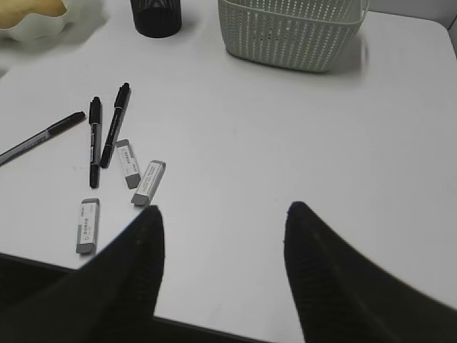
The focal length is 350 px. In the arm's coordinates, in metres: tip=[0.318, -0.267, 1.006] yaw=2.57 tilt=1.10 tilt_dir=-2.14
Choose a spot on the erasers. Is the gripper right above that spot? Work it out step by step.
Erasers: at (148, 181)
Where the gripper would land: below the image
Error right in the image ≈ -0.077 m
Error up in the image ≈ 0.157 m
Image right, in the arm's axes = (cos(yaw), sin(yaw)) = (cos(2.57), sin(2.57)) = (-0.841, 0.541)
Image up, in the arm's axes = (-sin(yaw), cos(yaw)) = (-0.541, -0.841)
Move = error right × image right + error up × image up = -0.077 × (-0.841, 0.541) + 0.157 × (-0.541, -0.841) = (-0.020, -0.174) m
Goal = tip + move = (0.318, -0.267) + (-0.020, -0.174) = (0.298, -0.441) m
Length of the move = √((-0.020)² + (-0.174)²) = 0.175 m
Lined up (within 0.02 m)? 0.175 ≥ 0.02, so no
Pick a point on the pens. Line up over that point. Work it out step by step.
Pens: at (115, 121)
Where the gripper would land: below the image
Error right in the image ≈ -0.126 m
Error up in the image ≈ 0.242 m
Image right, in the arm's axes = (cos(yaw), sin(yaw)) = (cos(2.57), sin(2.57)) = (-0.841, 0.541)
Image up, in the arm's axes = (-sin(yaw), cos(yaw)) = (-0.541, -0.841)
Move = error right × image right + error up × image up = -0.126 × (-0.841, 0.541) + 0.242 × (-0.541, -0.841) = (-0.025, -0.272) m
Goal = tip + move = (0.318, -0.267) + (-0.025, -0.272) = (0.293, -0.539) m
Length of the move = √((-0.025)² + (-0.272)²) = 0.273 m
Lined up already (within 0.02 m)? 0.273 ≥ 0.02, so no
